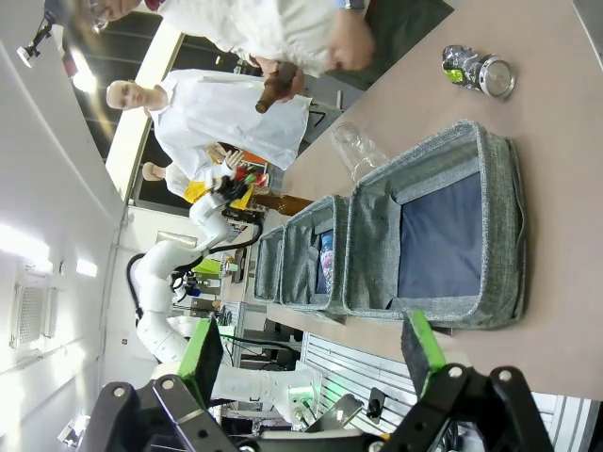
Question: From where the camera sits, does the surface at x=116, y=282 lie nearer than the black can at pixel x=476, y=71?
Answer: No.

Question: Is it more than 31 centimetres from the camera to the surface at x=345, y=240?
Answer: Yes.

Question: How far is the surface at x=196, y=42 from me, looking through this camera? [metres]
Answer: Approx. 3.568 metres.

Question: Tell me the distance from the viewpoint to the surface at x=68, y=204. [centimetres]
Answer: Approx. 307.4 centimetres.

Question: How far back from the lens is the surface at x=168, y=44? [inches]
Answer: Approx. 137.7 inches.

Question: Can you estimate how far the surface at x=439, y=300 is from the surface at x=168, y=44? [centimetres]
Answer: Approx. 428.4 centimetres.

